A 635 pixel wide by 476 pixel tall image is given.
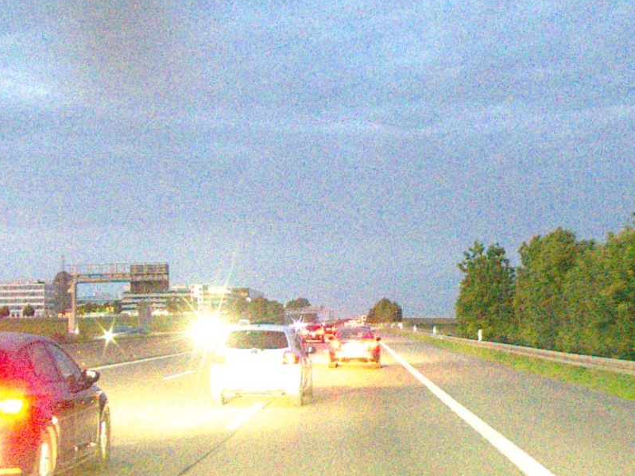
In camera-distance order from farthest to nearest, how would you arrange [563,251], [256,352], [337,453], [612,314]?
[563,251] → [612,314] → [256,352] → [337,453]

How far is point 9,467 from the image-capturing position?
9.55 m

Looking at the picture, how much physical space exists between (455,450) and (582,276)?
116ft

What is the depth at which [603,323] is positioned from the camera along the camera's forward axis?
43575 mm

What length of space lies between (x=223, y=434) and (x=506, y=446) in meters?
4.27

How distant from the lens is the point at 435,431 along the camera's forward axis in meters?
19.0

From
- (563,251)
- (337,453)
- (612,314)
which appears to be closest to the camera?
(337,453)

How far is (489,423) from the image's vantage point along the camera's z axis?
66.9ft

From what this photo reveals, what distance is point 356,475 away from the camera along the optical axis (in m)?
13.3

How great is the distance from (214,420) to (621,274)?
2505 centimetres

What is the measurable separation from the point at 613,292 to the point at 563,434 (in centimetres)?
2535

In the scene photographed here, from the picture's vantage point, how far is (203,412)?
23.1 meters

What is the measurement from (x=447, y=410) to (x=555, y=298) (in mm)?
35011

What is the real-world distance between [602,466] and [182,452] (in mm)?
5075

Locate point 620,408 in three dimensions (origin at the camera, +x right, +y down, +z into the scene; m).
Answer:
(5.88, 3.15, 24.51)

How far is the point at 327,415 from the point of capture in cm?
2227

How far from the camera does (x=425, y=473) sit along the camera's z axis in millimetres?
13583

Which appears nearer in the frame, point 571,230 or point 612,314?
point 612,314

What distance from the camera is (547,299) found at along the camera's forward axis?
59.7 metres

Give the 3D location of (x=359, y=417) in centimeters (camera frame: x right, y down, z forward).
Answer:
(72, 295, 2205)

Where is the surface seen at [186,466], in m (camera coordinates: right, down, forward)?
(-1.43, 2.38, 13.96)

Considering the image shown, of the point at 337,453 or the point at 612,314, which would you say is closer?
the point at 337,453
